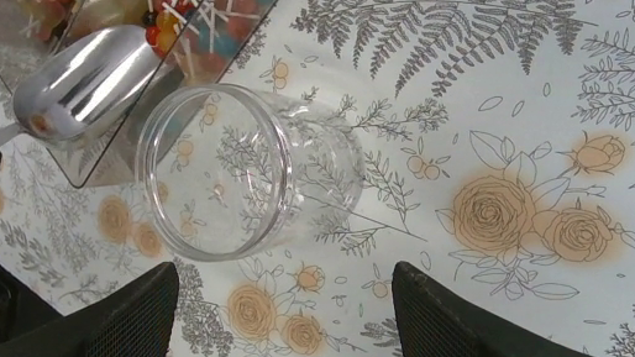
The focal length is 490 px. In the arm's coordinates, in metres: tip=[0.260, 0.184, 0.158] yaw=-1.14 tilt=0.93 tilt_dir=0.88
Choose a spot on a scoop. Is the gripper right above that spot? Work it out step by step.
Scoop: pixel (92, 82)
Where the gripper would land: (417, 228)
Gap right in the image ≈ -0.190 m
Gap up in the image ≈ 0.091 m
Image right, in the arm's axes = (cos(yaw), sin(yaw)) = (cos(-1.14), sin(-1.14)) = (0.418, -0.909)
Image up, in the arm's axes = (-sin(yaw), cos(yaw)) = (0.909, 0.418)
Move = gap right * image right + gap up * image up = -0.190 * (0.418, -0.909) + 0.091 * (0.909, 0.418) = (0.003, 0.211) m
New position = tip + move = (0.260, 0.184) + (0.003, 0.211) = (0.263, 0.395) m
Distance to move = sqrt(0.003^2 + 0.211^2) = 0.211 m
Lined up (within 0.02 m)? 0.211 >= 0.02, so no
